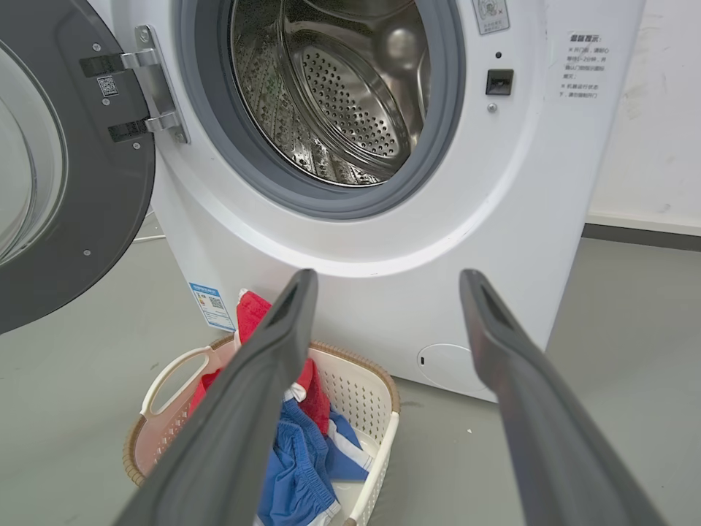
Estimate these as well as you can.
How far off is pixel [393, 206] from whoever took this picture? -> around 43.7 cm
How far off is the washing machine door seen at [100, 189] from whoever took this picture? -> around 46.3 cm
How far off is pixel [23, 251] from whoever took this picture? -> around 43.9 cm
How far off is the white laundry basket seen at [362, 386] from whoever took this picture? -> around 51.2 cm
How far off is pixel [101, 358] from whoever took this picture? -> around 77.6 cm
